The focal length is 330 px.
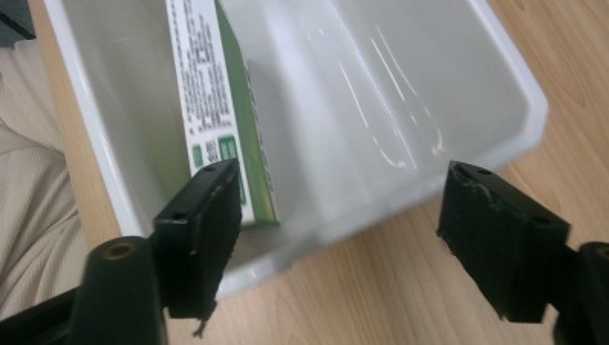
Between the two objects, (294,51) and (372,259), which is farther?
(294,51)

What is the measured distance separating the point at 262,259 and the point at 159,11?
24.9cm

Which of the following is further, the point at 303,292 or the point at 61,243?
the point at 61,243

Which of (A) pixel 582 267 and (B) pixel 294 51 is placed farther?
(B) pixel 294 51

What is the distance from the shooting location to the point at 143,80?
20.7 centimetres

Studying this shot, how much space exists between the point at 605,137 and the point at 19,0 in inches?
61.95

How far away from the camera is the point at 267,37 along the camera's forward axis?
0.287 meters

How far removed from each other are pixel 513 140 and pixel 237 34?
23.6cm

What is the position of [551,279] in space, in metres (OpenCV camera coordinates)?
(0.052, 0.023, 0.069)

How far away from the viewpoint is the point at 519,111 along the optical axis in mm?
140

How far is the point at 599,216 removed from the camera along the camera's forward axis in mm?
252

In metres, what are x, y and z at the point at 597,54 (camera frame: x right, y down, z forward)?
(0.249, -0.100, 0.277)

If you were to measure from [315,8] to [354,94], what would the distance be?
8.7 cm

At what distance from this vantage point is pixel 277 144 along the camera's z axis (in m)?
0.269

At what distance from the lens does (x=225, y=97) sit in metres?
0.159

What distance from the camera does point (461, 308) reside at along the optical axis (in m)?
0.242

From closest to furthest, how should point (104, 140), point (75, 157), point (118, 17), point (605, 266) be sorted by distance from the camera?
1. point (605, 266)
2. point (104, 140)
3. point (118, 17)
4. point (75, 157)

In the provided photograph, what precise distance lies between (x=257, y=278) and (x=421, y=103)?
184 millimetres

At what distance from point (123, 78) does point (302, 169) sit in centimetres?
13.7

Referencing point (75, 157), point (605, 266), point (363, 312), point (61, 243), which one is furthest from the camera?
point (61, 243)

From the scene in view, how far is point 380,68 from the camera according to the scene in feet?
0.895

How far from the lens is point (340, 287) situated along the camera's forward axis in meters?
0.247

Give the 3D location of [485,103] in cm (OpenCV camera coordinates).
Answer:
(9.1, -3.5, 16.5)
